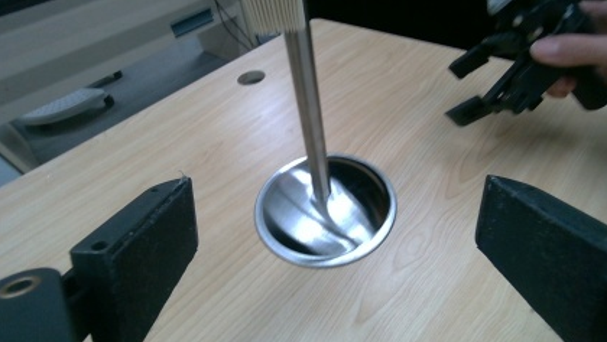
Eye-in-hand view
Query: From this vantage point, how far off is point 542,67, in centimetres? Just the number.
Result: 26.9
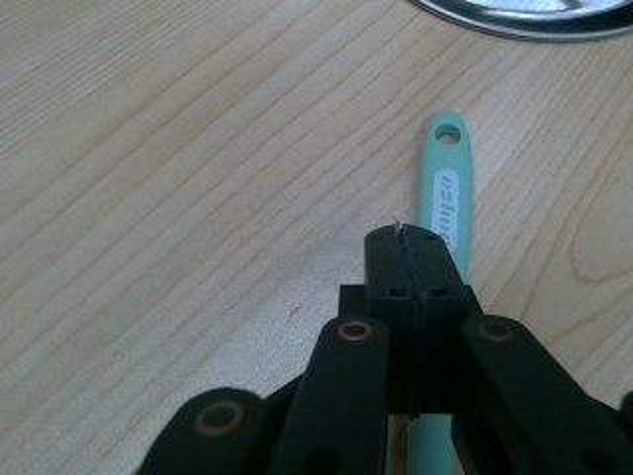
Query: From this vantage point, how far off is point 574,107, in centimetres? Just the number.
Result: 12.6
